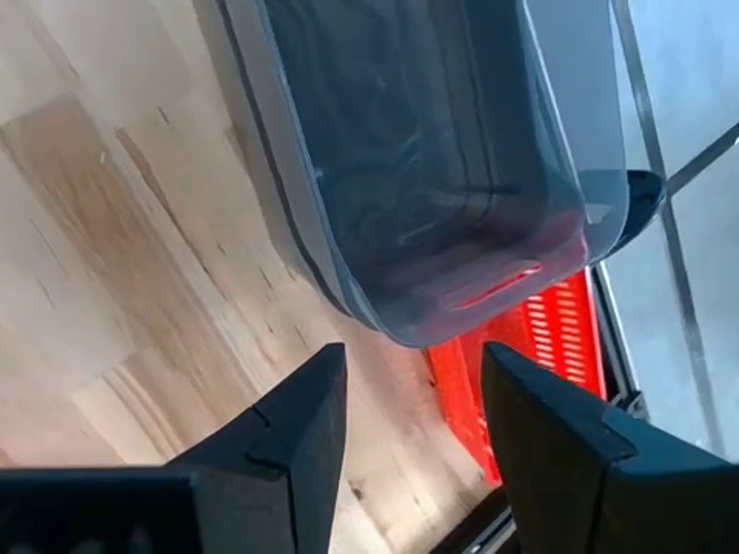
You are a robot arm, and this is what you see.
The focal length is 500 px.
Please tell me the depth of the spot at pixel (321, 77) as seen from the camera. Roughly 0.279 meters from the viewpoint.
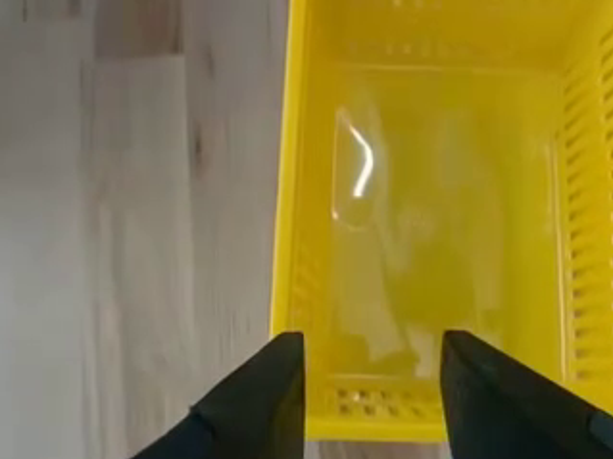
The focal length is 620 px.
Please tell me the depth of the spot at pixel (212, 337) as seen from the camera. Roughly 0.237 meters from the viewpoint.
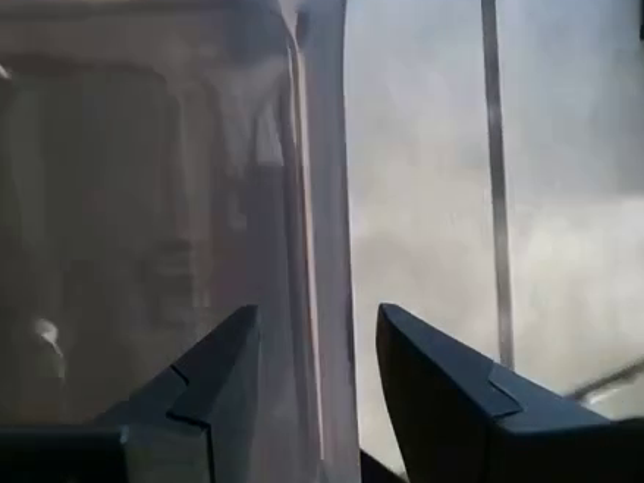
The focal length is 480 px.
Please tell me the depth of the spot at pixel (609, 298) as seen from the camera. Roughly 2.246 meters from the viewpoint.
